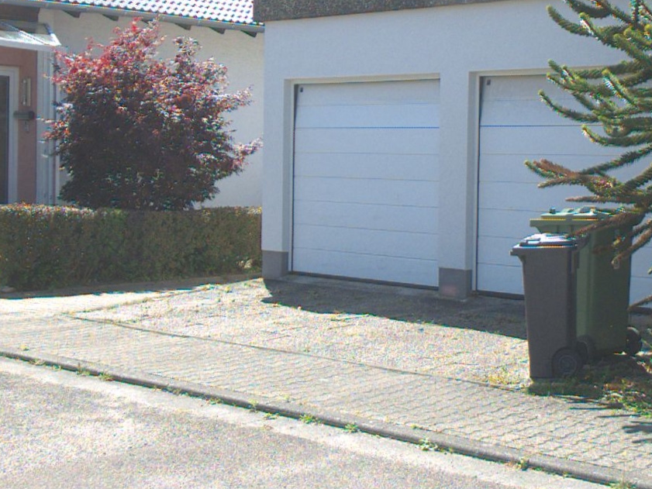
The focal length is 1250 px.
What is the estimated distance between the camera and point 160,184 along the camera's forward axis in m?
17.3

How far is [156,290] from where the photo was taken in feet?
49.8

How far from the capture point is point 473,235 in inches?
493

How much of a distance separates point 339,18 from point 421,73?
4.30 feet

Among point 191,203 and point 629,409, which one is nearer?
point 629,409

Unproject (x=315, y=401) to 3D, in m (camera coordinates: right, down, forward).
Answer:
(-0.07, 0.94, 8.01)

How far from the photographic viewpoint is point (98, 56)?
65.4 feet

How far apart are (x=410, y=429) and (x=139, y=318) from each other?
5021 mm

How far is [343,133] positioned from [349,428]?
6789 millimetres

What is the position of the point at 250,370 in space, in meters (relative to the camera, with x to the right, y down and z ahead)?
(-0.54, 0.86, 9.08)

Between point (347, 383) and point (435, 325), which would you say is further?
point (435, 325)

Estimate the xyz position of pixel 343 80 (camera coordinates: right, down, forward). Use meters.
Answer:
(0.19, -1.73, 13.84)

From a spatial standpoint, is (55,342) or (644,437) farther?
(55,342)

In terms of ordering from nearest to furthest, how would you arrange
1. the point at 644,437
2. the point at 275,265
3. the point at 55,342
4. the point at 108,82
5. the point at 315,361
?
the point at 644,437 < the point at 315,361 < the point at 55,342 < the point at 275,265 < the point at 108,82

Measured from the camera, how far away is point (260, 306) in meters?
12.3

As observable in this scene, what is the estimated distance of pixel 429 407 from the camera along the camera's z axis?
7839 mm

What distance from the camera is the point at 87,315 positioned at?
12209 millimetres

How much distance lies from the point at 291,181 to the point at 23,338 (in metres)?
4.47

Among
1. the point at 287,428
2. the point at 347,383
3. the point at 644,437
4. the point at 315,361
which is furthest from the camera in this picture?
the point at 315,361

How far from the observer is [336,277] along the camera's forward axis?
14.0 metres

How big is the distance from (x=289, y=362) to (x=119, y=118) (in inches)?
313

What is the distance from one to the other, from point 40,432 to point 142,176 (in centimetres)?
1001

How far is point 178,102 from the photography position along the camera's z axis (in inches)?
672
